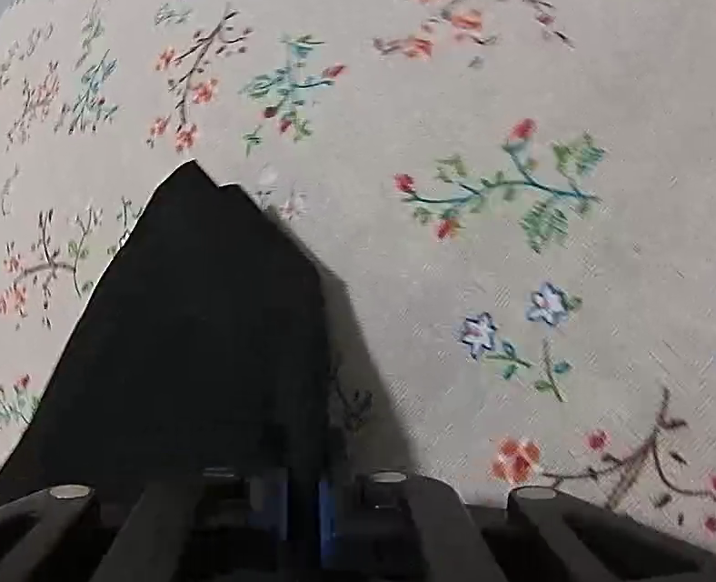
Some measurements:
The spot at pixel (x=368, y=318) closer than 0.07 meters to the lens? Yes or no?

No

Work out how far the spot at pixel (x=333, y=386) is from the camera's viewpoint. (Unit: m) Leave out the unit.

0.170

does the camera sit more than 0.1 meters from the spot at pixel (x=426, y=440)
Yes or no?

Yes

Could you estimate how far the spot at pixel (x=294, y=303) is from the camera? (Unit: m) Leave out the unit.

0.170

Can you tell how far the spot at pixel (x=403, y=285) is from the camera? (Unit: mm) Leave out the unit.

178

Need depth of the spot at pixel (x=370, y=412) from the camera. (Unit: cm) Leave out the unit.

16.9

